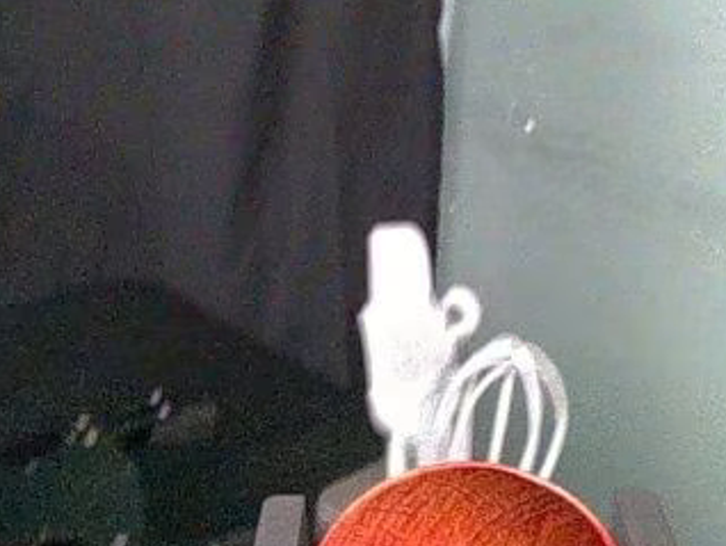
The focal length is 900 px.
Pixel (610, 122) is at a depth of 85.0 cm.
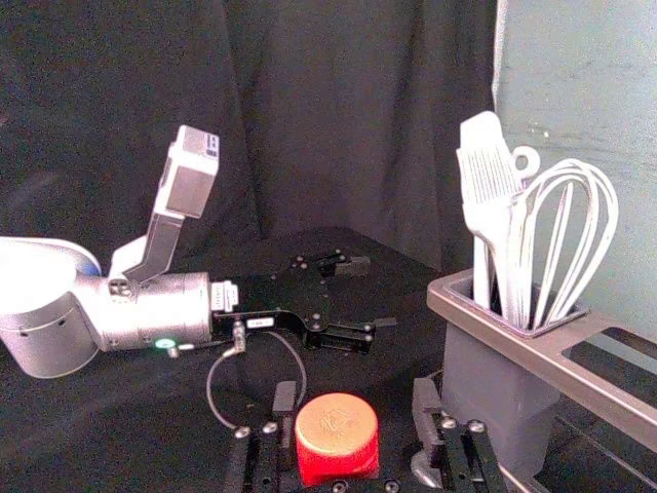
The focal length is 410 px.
Pixel (397, 49) is at a depth of 74.3 cm.
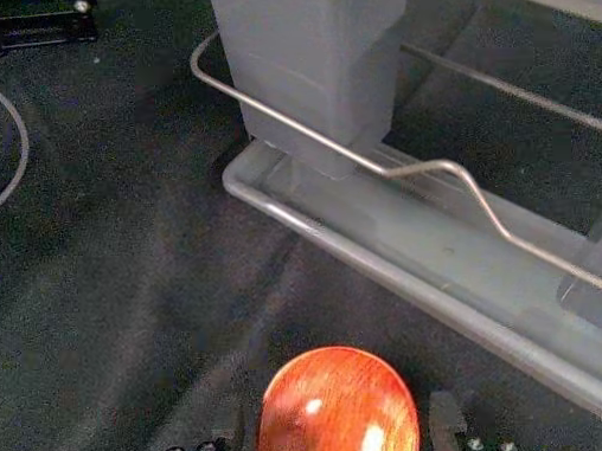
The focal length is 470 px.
Pixel (554, 171) is at a depth of 25.5 cm.
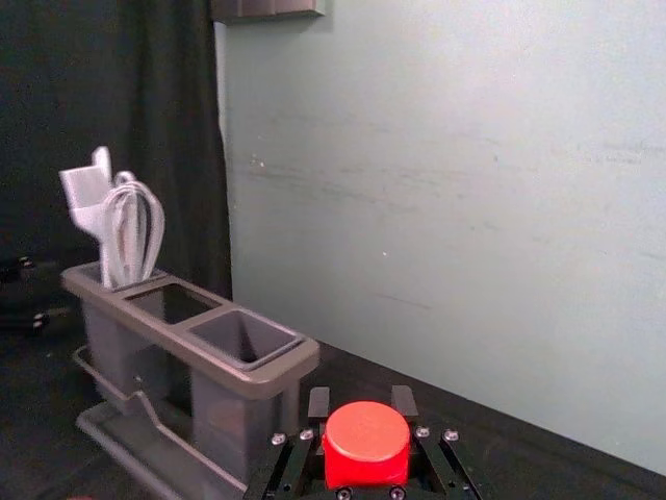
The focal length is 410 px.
Pixel (617, 441) is at a depth of 67.7 cm.
